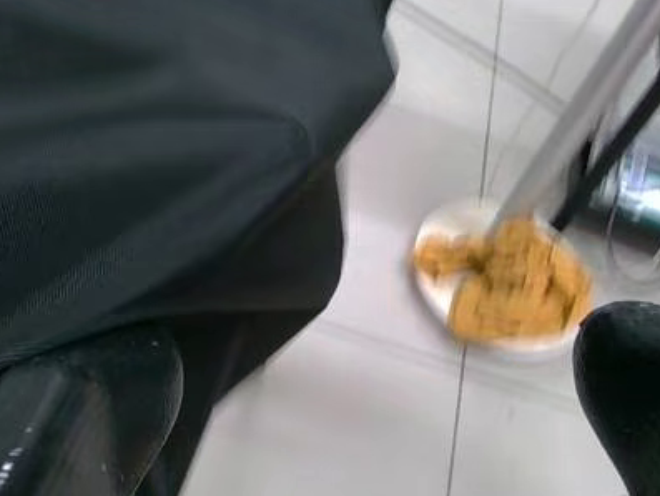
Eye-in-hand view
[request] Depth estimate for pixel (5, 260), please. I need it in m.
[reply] That's 0.097 m.
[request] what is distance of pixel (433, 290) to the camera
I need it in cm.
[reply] Depth: 102.4 cm.
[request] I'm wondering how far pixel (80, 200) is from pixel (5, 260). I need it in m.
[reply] approx 0.015 m
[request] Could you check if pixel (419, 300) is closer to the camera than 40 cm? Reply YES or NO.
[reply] NO
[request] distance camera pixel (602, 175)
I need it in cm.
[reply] About 109.2 cm from the camera.
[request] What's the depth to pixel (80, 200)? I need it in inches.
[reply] Maybe 4.2 in.
